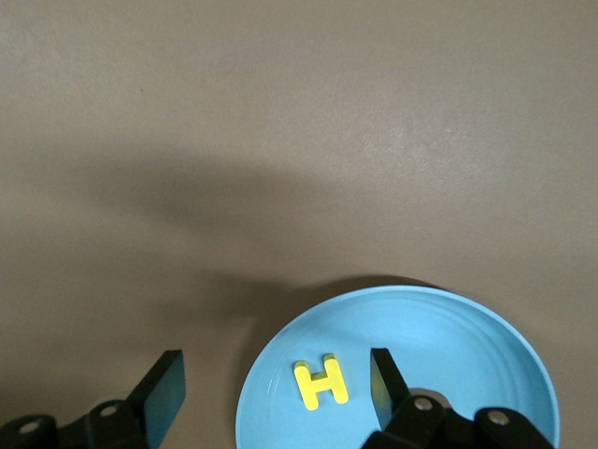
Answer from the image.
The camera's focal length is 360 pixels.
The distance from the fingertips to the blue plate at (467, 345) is 0.13 meters.
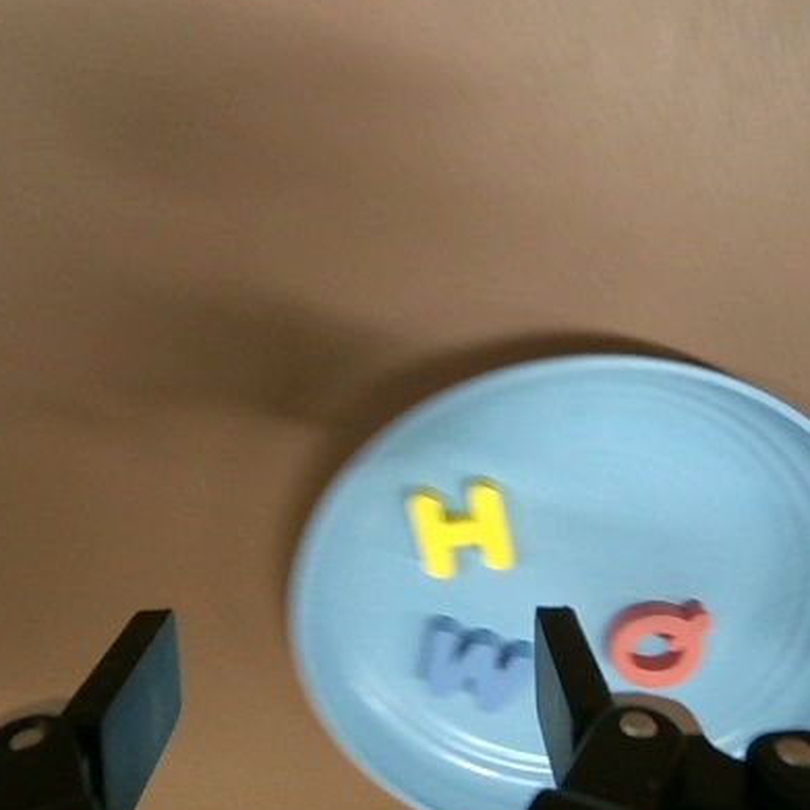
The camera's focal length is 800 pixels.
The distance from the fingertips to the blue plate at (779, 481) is 0.16 meters.
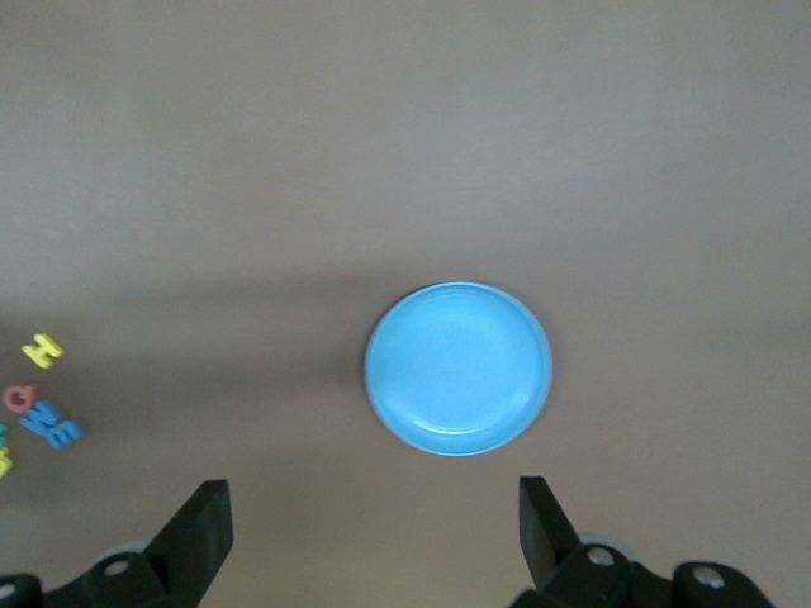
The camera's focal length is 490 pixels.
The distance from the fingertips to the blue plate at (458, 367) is 0.39 meters.
